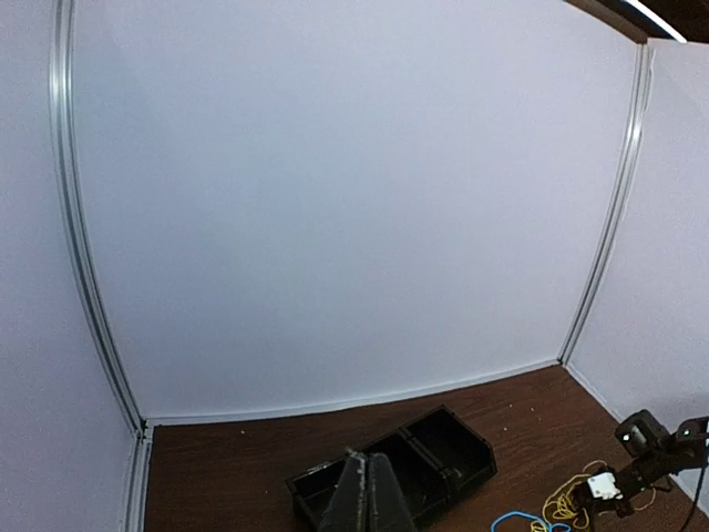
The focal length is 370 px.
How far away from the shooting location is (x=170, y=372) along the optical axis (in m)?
0.68

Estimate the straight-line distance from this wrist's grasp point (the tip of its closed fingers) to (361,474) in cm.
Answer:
1.2

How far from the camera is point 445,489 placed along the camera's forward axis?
1.873 feet

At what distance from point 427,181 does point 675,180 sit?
0.63 meters

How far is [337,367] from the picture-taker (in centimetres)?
79.5

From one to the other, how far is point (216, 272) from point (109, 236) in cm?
20.6

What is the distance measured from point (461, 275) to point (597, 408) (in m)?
0.55

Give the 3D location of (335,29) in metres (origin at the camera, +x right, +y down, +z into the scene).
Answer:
(-0.045, -0.387, 0.496)

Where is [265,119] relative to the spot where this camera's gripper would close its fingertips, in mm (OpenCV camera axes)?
(-156, -300, 443)

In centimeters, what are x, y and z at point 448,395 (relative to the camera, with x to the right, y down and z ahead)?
(20.8, 29.2, 87.7)

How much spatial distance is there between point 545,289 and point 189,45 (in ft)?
3.08

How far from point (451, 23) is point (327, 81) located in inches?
9.71

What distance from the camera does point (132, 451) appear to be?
0.63m

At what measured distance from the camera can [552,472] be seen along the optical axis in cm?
65.2

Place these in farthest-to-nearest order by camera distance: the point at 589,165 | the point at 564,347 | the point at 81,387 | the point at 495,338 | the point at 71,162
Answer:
the point at 564,347 → the point at 495,338 → the point at 589,165 → the point at 81,387 → the point at 71,162

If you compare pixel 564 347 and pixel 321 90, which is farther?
pixel 564 347

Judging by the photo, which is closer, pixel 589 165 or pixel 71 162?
pixel 71 162

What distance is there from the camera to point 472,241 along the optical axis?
2.474ft

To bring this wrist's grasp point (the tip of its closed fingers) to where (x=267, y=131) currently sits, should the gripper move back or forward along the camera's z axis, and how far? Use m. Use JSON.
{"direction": "forward", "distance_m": 0.454}

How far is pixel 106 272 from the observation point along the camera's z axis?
21.89 inches

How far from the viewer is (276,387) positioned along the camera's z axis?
0.77 metres

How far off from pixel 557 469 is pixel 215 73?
984mm

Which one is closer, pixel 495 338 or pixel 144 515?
pixel 144 515

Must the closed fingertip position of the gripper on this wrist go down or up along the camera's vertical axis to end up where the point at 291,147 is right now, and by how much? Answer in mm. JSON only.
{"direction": "up", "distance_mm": 261}

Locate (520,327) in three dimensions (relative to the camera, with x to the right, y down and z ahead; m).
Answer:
(0.411, 0.133, 0.921)

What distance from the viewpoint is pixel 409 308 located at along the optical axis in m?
0.78

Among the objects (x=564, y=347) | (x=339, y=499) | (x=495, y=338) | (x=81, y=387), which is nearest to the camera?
(x=339, y=499)
